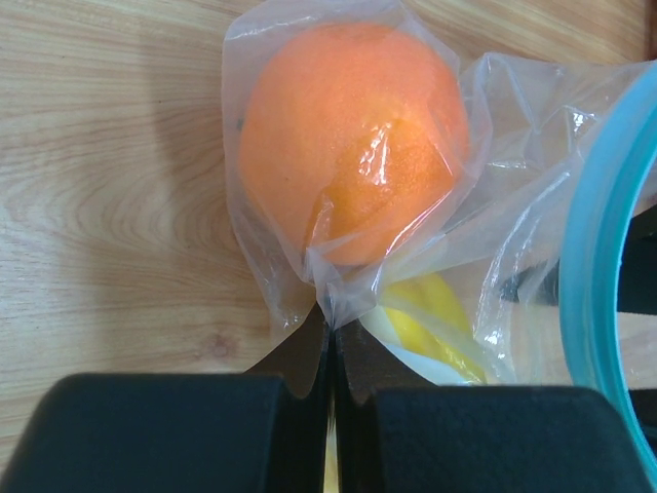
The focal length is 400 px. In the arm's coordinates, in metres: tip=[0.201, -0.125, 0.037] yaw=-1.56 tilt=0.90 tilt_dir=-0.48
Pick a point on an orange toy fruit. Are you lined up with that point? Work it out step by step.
Orange toy fruit: pixel (354, 139)
Spot straight below the gripper: (307, 294)
Gap right in the image ≈ 0.002 m
Gap up in the image ≈ 0.059 m
Image right, in the arm's axes = (cos(yaw), sin(yaw)) = (cos(-1.56), sin(-1.56)) = (0.011, -1.000)
Image up, in the arm's axes = (-sin(yaw), cos(yaw)) = (1.000, 0.011)
Move = gap right × image right + gap up × image up = 0.002 × (0.011, -1.000) + 0.059 × (1.000, 0.011) = (0.059, -0.001) m
Target = tip + move = (0.201, -0.125) + (0.059, -0.001) = (0.260, -0.126) m
Length of the move = √(0.059² + (-0.001)²) = 0.059 m
Lined up (within 0.02 m)? 0.059 ≥ 0.02, so no
